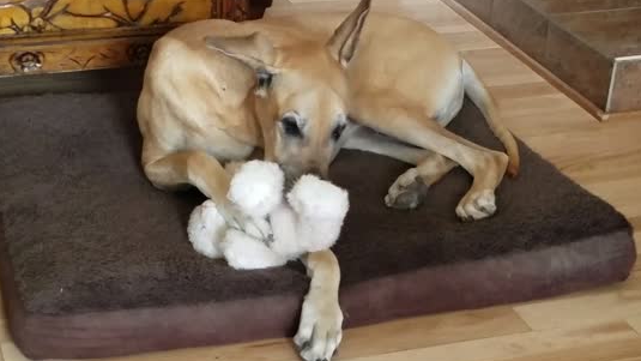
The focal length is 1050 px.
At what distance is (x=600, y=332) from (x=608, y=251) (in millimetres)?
191

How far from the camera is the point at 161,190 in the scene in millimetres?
2315

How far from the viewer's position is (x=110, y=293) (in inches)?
74.8

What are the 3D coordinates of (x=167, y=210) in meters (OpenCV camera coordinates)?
(-0.33, 0.06, 2.23)

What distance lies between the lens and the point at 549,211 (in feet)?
7.32

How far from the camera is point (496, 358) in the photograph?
1929 millimetres

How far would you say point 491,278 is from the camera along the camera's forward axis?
80.9 inches

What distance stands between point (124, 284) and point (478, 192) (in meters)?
0.79

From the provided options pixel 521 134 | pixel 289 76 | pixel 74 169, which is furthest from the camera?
pixel 521 134

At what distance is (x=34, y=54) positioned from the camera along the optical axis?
265 cm

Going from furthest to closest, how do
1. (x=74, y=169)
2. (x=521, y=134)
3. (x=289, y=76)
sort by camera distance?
(x=521, y=134) → (x=74, y=169) → (x=289, y=76)

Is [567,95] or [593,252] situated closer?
[593,252]

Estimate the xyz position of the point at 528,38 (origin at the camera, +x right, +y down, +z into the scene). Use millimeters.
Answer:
(683, -463, 3430)

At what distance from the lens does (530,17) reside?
11.2ft

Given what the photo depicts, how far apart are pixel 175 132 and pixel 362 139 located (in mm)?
499

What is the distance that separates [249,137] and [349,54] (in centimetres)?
27

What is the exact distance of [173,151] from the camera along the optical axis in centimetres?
231

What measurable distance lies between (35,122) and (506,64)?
5.00ft

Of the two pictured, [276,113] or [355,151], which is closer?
[276,113]

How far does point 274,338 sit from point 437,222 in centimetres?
47

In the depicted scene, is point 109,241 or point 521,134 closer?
point 109,241

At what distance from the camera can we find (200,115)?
7.43ft

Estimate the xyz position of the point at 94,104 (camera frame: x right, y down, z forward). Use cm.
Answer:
(-60, -20, 277)
